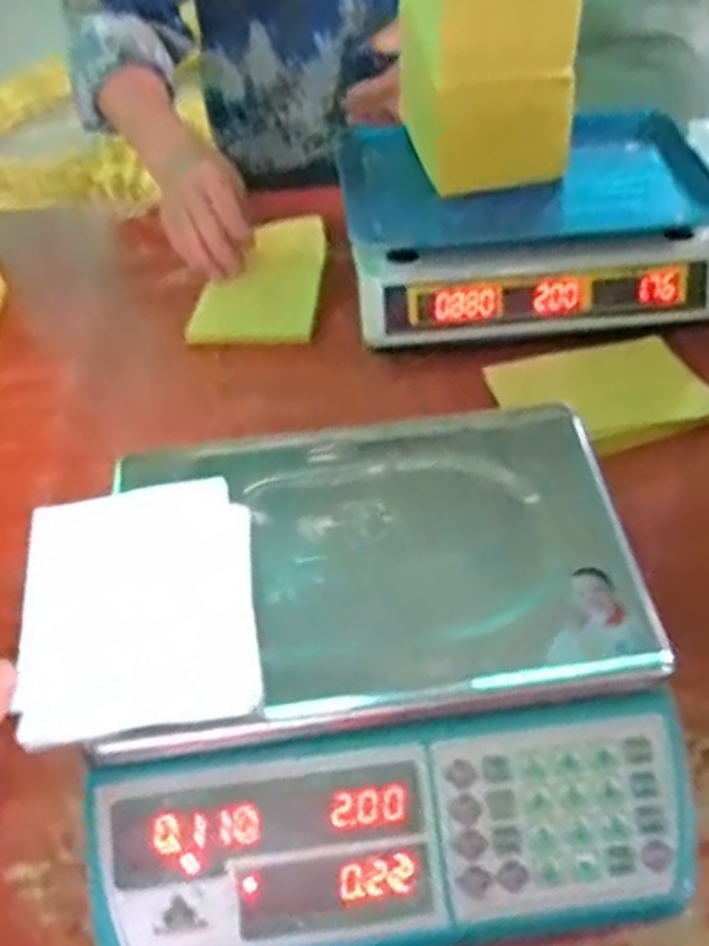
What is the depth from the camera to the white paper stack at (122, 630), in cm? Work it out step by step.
Opposite edges: (136, 488), (136, 731)
Actual size parallel to the image plane ≈ 12.9 cm
Apparent size = 731 − 488 = 243 px
Focal length ≈ 990 px
Depth = focal length × actual size ÷ apparent size = 990 × 12.9 ÷ 243 = 52.6 cm
